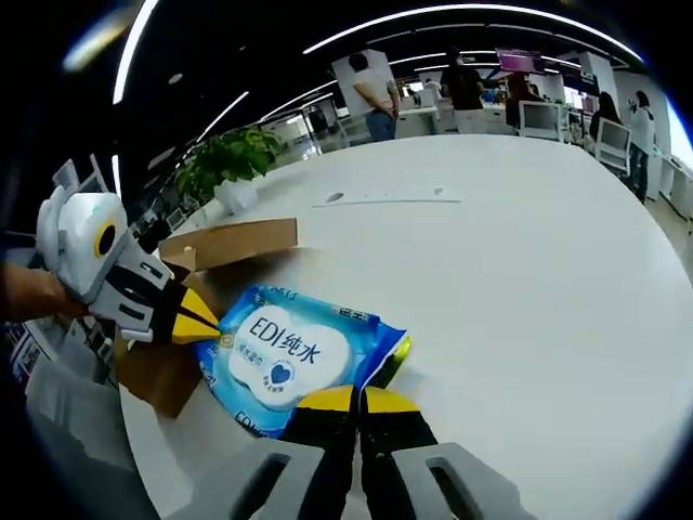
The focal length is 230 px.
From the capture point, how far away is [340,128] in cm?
279.4

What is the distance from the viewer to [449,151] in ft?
1.719

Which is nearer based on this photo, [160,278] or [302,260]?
[160,278]

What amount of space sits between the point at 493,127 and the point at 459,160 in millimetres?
2425

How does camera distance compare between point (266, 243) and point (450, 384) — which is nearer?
point (450, 384)

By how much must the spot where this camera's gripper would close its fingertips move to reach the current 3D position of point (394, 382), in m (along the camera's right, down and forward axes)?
(0.016, 0.019, 0.022)

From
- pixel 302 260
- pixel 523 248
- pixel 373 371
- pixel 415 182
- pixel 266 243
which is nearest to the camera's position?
pixel 373 371

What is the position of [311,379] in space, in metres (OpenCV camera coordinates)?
(-0.028, 0.064, 0.132)

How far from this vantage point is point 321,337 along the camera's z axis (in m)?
0.156

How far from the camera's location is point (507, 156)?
0.408m

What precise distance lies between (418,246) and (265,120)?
261.94 inches

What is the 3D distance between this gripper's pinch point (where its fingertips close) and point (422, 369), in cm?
4.3

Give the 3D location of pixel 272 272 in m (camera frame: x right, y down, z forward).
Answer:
(-0.121, -0.008, 0.315)

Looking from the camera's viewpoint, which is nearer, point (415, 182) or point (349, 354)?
point (349, 354)

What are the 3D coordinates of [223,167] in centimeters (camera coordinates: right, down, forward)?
(-41.0, -34.3, 56.2)

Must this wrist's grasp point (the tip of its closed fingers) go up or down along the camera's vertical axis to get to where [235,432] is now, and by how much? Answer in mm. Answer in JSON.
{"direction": "down", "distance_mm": 78}

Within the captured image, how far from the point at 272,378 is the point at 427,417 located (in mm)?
106

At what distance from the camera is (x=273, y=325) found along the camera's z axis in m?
0.176

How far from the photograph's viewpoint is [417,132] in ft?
8.094

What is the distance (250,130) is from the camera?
1.882ft

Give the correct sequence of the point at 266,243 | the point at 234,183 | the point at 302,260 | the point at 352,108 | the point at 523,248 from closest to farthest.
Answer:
1. the point at 523,248
2. the point at 266,243
3. the point at 302,260
4. the point at 234,183
5. the point at 352,108

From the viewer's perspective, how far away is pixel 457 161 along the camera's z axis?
0.441 meters

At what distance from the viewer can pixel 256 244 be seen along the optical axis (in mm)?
257

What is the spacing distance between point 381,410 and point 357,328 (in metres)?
0.075

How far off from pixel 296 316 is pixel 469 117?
272.3 centimetres

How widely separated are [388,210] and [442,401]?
0.284 meters

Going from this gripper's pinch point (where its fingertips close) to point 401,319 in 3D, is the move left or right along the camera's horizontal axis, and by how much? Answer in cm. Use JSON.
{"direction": "right", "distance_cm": 2.7}
